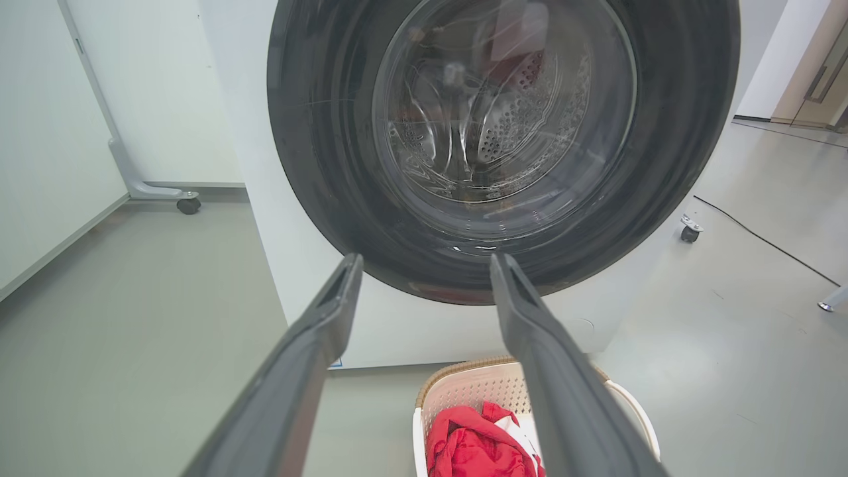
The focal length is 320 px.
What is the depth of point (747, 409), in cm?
63.0
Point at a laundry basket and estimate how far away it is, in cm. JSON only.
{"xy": [469, 383], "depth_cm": 49.9}
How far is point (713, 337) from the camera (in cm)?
78.7
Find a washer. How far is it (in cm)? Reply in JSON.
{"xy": [460, 130], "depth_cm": 40.7}
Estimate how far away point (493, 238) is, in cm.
44.7
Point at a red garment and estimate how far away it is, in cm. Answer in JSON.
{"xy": [472, 449], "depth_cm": 42.0}
